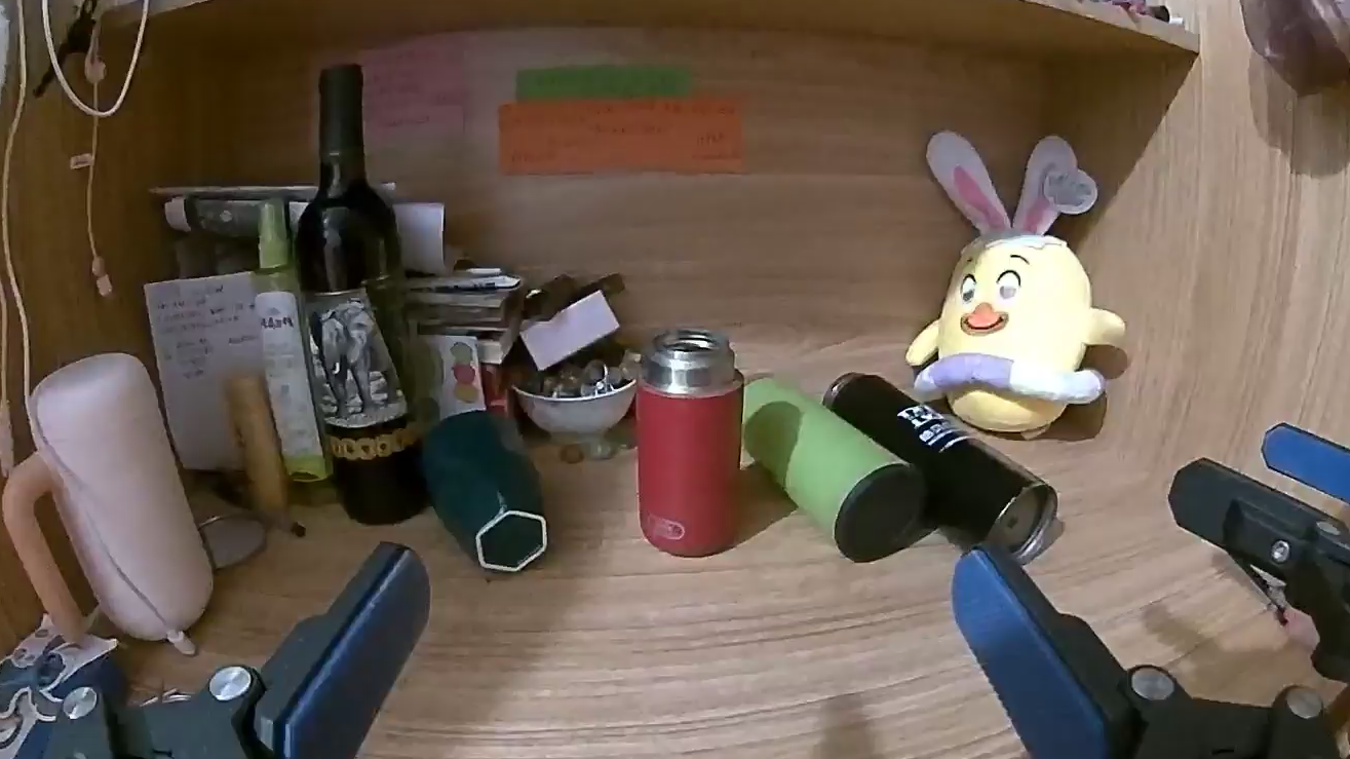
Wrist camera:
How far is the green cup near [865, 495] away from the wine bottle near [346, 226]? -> The direct distance between the green cup near [865, 495] and the wine bottle near [346, 226] works out to 34.3 cm.
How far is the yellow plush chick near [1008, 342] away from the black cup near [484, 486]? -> The direct distance between the yellow plush chick near [1008, 342] and the black cup near [484, 486] works out to 41.0 cm.
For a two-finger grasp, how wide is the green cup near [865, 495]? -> Width-wise, the green cup near [865, 495] comes in at 6.0 cm.
